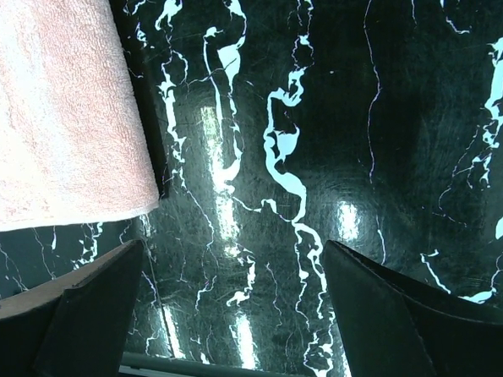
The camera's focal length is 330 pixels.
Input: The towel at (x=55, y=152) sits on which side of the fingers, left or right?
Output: left
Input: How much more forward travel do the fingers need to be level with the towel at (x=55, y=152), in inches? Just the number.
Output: 4.0
